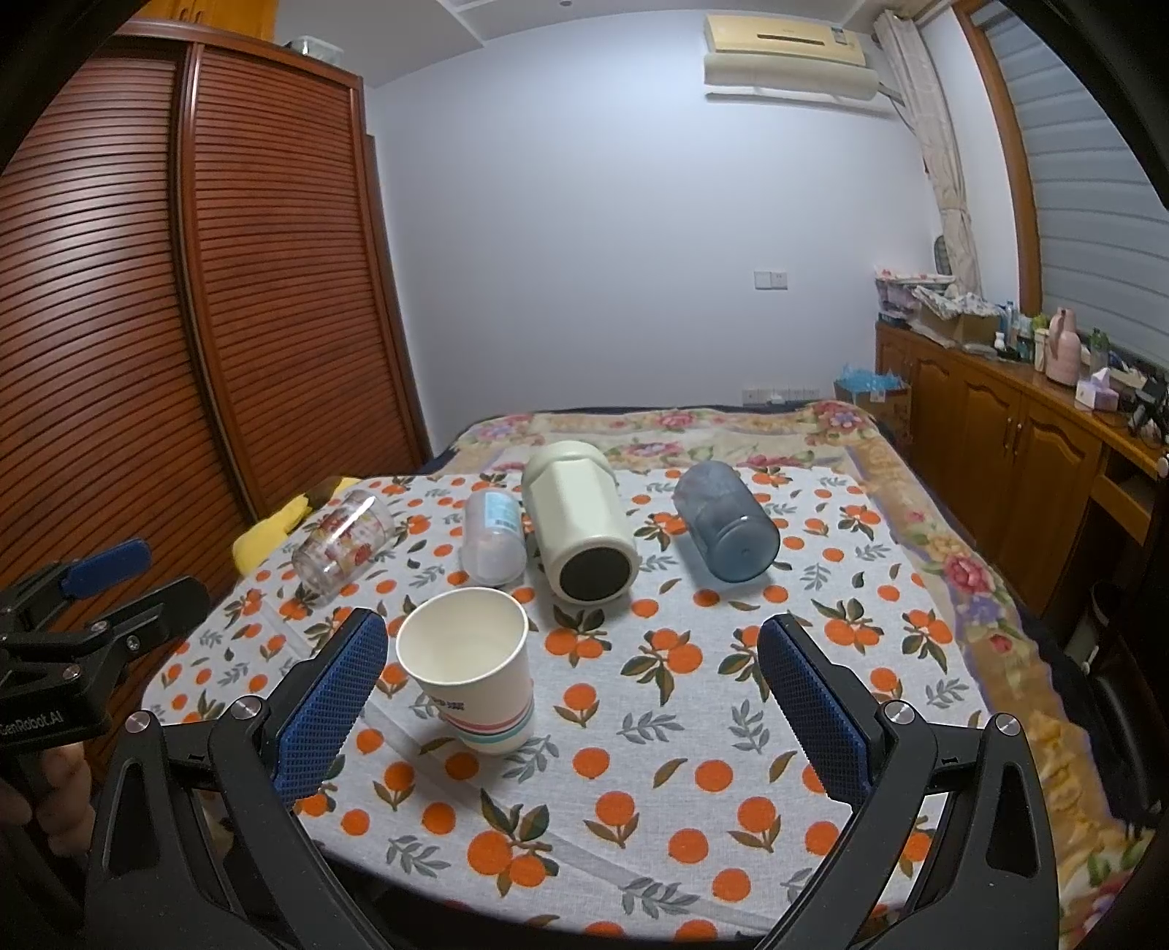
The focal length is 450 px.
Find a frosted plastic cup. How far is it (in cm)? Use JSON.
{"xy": [494, 538], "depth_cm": 35.7}
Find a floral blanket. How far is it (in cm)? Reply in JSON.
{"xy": [695, 439], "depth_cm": 128.6}
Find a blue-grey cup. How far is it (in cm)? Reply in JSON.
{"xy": [724, 519], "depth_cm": 33.0}
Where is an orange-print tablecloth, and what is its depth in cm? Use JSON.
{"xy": [658, 702], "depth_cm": 25.2}
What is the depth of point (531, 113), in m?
1.68
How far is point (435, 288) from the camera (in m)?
2.19
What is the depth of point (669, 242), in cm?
190.6
